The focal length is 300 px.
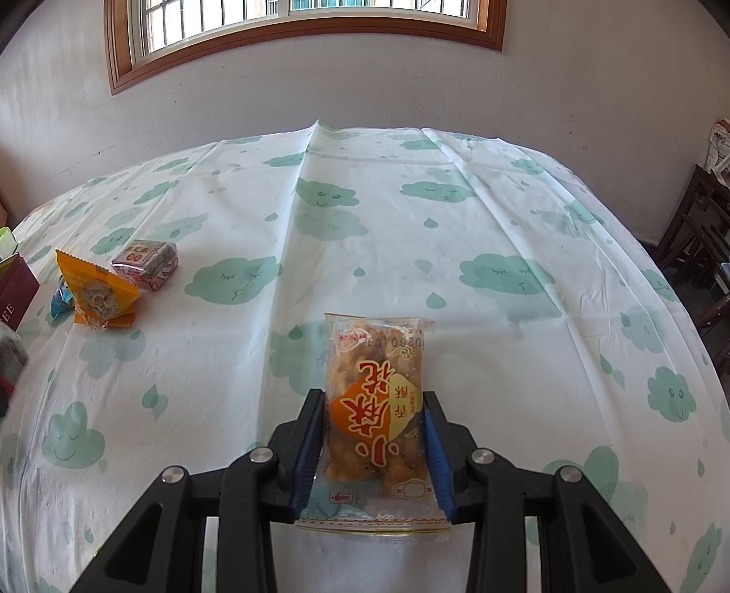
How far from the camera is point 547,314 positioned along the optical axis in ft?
0.542

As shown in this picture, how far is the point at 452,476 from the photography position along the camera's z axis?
6.7 centimetres

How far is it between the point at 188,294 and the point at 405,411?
0.155 metres

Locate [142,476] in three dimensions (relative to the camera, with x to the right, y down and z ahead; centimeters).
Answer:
(-10.5, 8.1, 9.3)

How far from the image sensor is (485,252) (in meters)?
0.206

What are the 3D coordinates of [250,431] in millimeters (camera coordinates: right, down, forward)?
(-50, 58, 115)

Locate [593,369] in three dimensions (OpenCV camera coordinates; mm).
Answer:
(134, 40, 136)

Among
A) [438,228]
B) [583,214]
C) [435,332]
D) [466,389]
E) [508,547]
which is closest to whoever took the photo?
[508,547]

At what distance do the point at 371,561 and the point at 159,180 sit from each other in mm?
468

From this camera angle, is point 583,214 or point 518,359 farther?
point 583,214

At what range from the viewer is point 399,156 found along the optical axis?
33.8 centimetres

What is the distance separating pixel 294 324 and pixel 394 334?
0.060 m

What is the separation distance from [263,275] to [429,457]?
144mm

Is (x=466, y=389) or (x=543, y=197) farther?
(x=543, y=197)

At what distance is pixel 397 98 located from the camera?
914 mm

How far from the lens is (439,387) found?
0.133 meters

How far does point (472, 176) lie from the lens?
0.303 m

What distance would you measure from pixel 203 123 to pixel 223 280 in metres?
1.130

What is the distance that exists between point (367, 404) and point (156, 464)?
0.105 meters

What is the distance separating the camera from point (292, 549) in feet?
0.269

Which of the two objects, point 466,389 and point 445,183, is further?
point 445,183

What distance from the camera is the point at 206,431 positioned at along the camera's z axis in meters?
0.114

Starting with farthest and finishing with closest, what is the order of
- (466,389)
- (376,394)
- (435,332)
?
(435,332) → (466,389) → (376,394)
